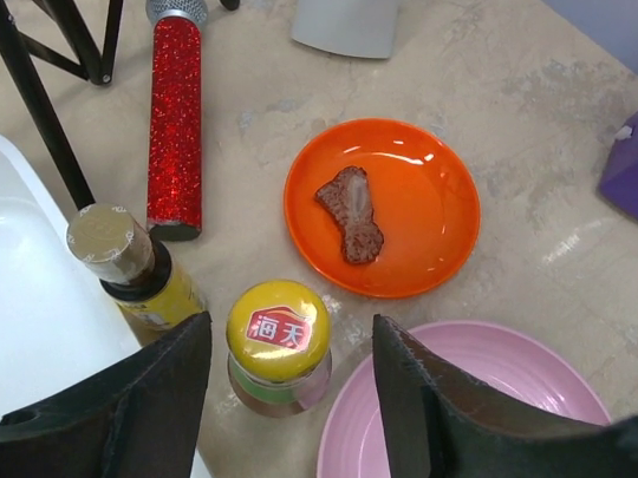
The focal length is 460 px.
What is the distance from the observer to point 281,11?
0.443 meters

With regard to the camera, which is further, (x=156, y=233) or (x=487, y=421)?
(x=156, y=233)

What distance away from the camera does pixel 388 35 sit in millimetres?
403

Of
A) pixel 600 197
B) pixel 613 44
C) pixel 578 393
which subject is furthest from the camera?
pixel 613 44

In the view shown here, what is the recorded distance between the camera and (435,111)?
16.17 inches

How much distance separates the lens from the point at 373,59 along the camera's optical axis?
42.7cm

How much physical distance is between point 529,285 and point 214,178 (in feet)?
0.859

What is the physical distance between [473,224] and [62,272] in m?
0.307

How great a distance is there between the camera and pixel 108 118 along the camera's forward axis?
0.386 meters

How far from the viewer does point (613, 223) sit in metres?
0.380

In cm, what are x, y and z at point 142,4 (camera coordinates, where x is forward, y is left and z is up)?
(43.6, 16.7, 22.2)

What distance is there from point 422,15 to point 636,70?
0.212m

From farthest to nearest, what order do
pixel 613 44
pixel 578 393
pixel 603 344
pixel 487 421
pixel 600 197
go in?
pixel 613 44
pixel 600 197
pixel 603 344
pixel 578 393
pixel 487 421

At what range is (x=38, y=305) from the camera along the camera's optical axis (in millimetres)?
322

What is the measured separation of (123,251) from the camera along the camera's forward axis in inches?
7.43

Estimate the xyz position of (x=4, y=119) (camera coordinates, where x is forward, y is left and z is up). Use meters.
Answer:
(0.379, 0.262, 0.099)

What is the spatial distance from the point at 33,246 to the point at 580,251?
0.424m

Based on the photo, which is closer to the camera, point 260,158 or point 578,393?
point 578,393

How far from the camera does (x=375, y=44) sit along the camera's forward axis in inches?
16.01

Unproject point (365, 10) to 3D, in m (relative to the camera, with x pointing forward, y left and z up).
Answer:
(0.380, -0.038, 0.188)

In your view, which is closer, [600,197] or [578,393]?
[578,393]

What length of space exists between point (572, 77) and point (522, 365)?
11.25 inches

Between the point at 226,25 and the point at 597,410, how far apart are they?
1.421 feet
